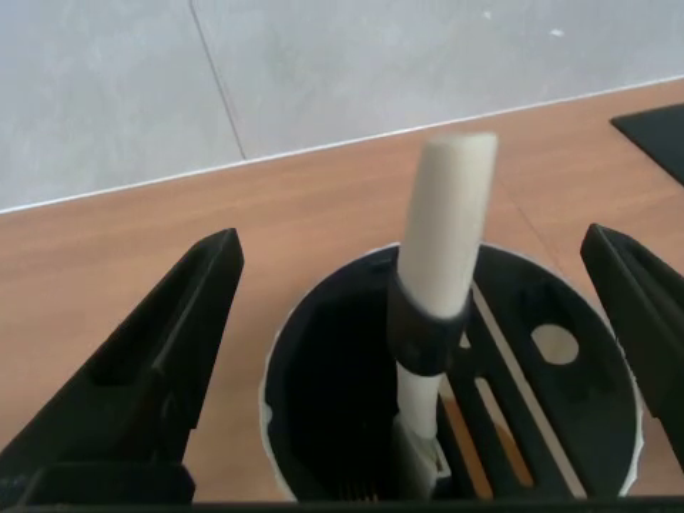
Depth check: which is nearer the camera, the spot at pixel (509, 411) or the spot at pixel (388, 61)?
The spot at pixel (509, 411).
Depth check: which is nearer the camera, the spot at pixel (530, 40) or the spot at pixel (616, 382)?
The spot at pixel (616, 382).
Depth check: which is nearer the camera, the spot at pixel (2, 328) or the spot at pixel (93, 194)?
The spot at pixel (2, 328).
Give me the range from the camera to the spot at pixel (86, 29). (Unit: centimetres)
Approximately 54.5 cm.
